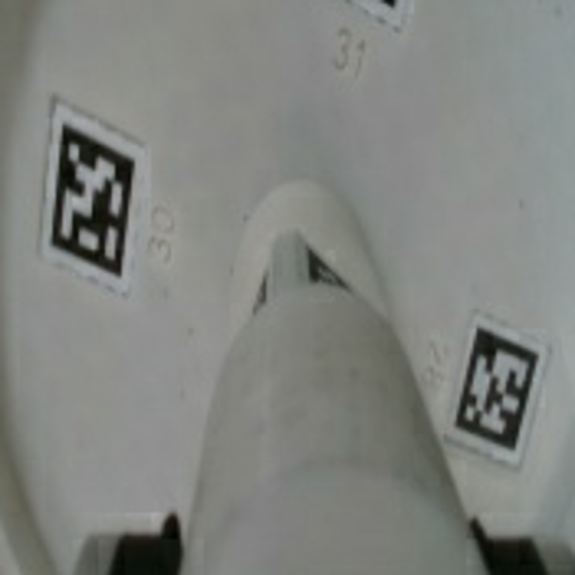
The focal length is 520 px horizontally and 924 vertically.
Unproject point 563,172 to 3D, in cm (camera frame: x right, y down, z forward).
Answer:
(7.8, -1.8, 14.8)

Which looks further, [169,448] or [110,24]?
[169,448]

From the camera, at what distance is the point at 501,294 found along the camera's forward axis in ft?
0.506

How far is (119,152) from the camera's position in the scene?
144 mm

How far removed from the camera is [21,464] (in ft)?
0.517

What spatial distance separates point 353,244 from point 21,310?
96mm

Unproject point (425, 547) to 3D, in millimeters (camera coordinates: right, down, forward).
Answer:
(17, 18, 64)

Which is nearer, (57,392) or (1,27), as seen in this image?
(1,27)

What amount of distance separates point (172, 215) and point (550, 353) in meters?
0.115

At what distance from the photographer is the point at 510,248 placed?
0.498 feet

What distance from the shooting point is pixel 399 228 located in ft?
0.493

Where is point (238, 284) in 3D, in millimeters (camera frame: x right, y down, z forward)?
(-14, -1, 148)

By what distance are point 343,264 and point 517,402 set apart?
6.4 cm

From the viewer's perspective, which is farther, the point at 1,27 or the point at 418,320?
the point at 418,320

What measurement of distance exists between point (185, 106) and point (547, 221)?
0.105m

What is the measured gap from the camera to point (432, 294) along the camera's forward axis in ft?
0.505

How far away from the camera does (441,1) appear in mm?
140

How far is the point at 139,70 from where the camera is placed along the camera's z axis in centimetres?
14.1

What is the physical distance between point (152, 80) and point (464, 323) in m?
0.098

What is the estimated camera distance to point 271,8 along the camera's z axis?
0.456ft

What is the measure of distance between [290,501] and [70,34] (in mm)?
109
